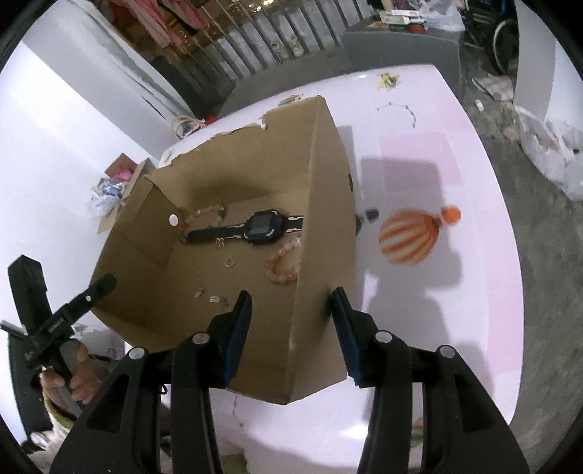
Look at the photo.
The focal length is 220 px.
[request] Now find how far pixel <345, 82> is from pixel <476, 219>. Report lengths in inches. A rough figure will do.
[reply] about 13 inches
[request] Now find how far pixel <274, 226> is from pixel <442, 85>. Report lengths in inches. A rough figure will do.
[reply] about 14 inches
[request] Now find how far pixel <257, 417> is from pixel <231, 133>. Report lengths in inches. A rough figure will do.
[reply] about 12 inches
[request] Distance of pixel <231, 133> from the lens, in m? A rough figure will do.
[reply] about 0.22 metres
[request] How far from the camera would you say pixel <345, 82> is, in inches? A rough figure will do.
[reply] about 13 inches
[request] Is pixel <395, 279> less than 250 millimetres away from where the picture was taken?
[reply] yes
